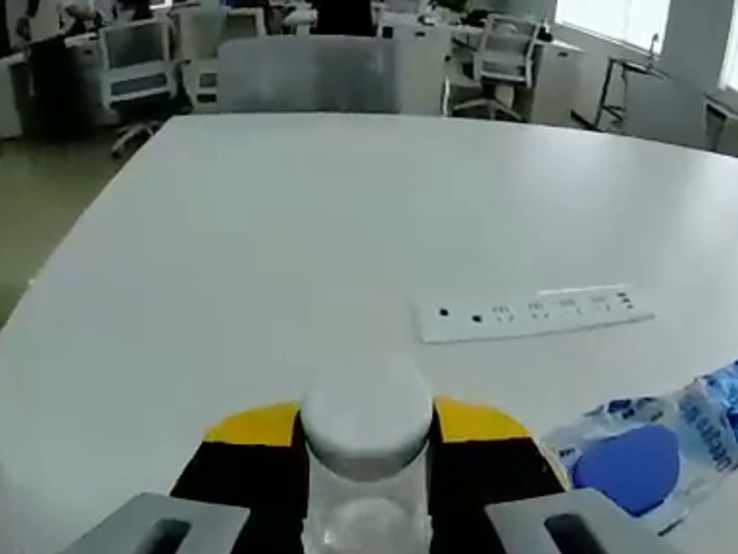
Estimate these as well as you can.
Give me the range from the camera to the jar at 366,470. (in inches)

around 3.6 in

Depth to the smooth white table at 318,249, please. (in inches)

around 18.0 in

Which is the far one, the flat white power strip at 533,314 or the point at 596,52?

the point at 596,52

Tell me if the point at 429,62 is nearer to the camera than 260 in.

yes

Which is more close to camera, the point at 418,335 or the point at 319,6?

the point at 418,335

